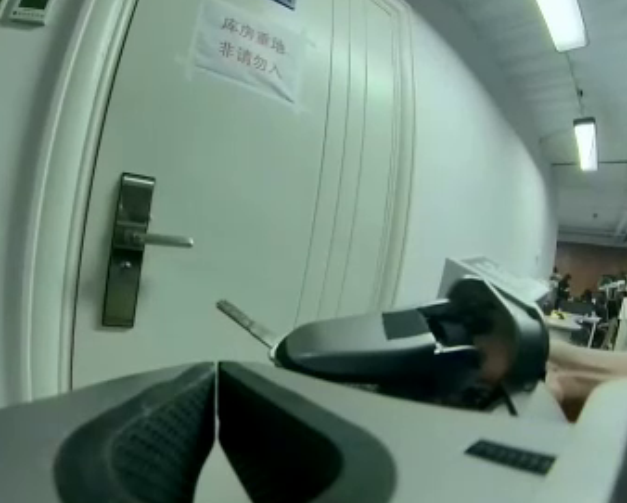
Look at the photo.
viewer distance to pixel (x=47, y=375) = 38.6 cm
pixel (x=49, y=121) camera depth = 32.5 cm
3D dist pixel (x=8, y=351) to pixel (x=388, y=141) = 123.4 cm
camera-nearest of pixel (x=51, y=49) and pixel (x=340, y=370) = Pixel (x=340, y=370)
